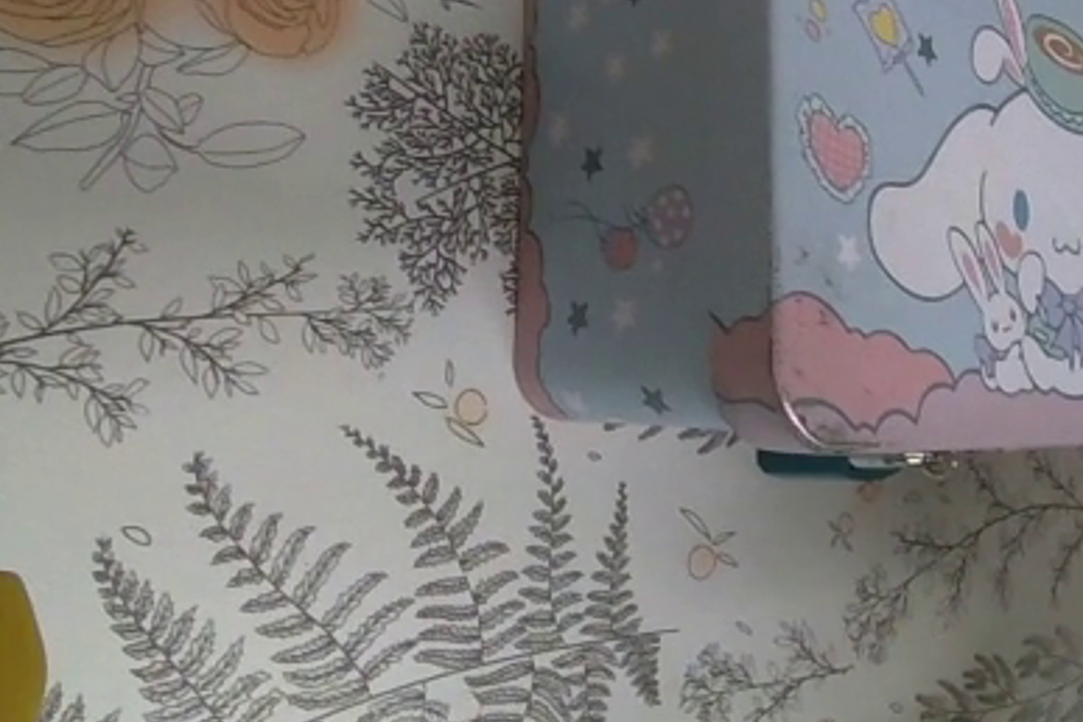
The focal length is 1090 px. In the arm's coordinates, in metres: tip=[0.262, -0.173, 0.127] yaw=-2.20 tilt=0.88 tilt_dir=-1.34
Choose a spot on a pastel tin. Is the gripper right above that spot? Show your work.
Pastel tin: pixel (880, 155)
Where the gripper would land: (157, 520)
Gap right in the image ≈ 0.096 m
Gap up in the image ≈ 0.060 m
Image right, in the arm's axes = (cos(yaw), sin(yaw)) = (cos(-2.20), sin(-2.20)) = (-0.589, -0.808)
Image up, in the arm's axes = (-sin(yaw), cos(yaw)) = (0.808, -0.589)
Move = gap right * image right + gap up * image up = 0.096 * (-0.589, -0.808) + 0.060 * (0.808, -0.589) = (-0.008, -0.113) m
Goal = tip + move = (0.262, -0.173) + (-0.008, -0.113) = (0.254, -0.286) m
Length of the move = sqrt((-0.008)^2 + (-0.113)^2) = 0.113 m
Lined up (within 0.02 m)? 0.113 >= 0.02, so no
